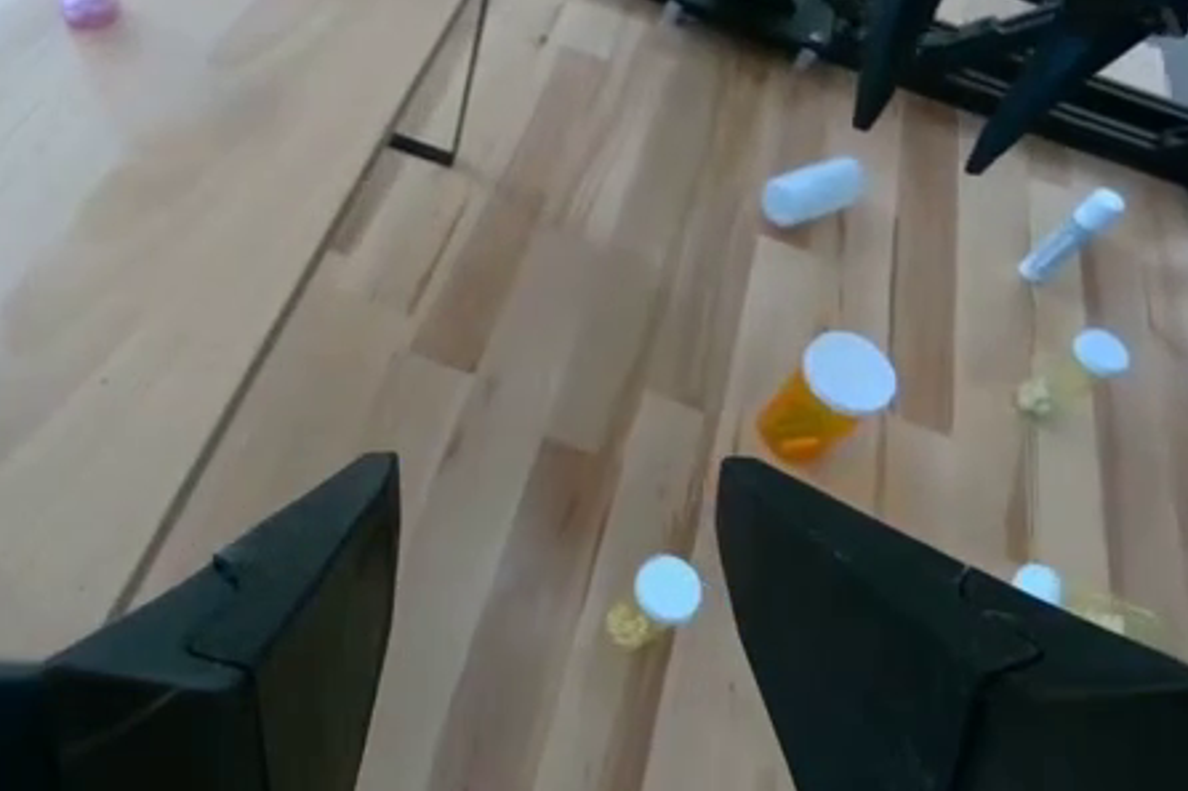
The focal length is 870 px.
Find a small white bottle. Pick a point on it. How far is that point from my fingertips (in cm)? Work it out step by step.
Where the fingertips would meet: at (575, 498), depth ≈ 11.0 cm
Small white bottle: at (1096, 211), depth ≈ 52.2 cm
Ahead = object depth - fingertip depth = 52.2 - 11.0 = 41.2 cm
Right of the fingertips ≈ 35.7 cm
Down from the fingertips ≈ -10.2 cm
Distance = √(ahead² + right² + down²) = √(41.2² + 35.7² + (-10.2)²) = 55.5 cm
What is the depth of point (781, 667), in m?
0.09
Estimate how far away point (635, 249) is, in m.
0.53
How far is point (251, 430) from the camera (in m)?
0.43
